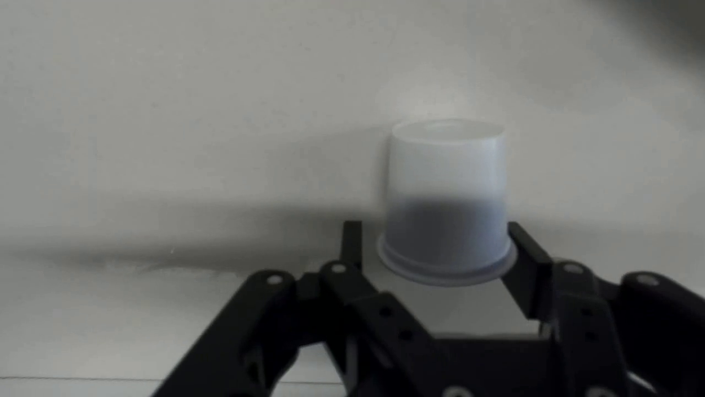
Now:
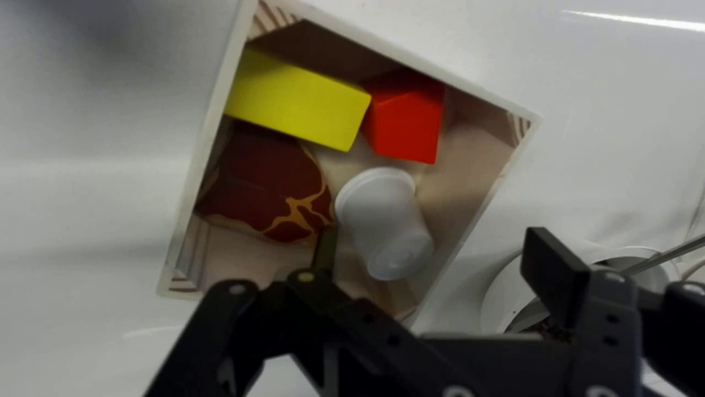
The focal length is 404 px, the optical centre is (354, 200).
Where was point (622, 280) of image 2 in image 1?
on the gripper
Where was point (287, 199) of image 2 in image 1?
out of view
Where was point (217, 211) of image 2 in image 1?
out of view
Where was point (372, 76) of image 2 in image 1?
out of view
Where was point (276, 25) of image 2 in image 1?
out of view
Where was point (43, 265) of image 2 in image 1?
out of view
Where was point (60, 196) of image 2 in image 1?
out of view
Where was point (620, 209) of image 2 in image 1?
out of view
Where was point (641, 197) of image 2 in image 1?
out of view
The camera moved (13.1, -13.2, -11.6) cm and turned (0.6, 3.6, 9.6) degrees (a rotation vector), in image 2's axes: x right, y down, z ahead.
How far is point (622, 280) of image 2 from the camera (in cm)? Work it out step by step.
In image 1: it moves with the camera, so can't triangulate
Depth ≈ 11.7 cm
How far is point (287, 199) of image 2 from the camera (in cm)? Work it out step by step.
In image 1: out of view, so can't triangulate
Depth ≈ 22.1 cm
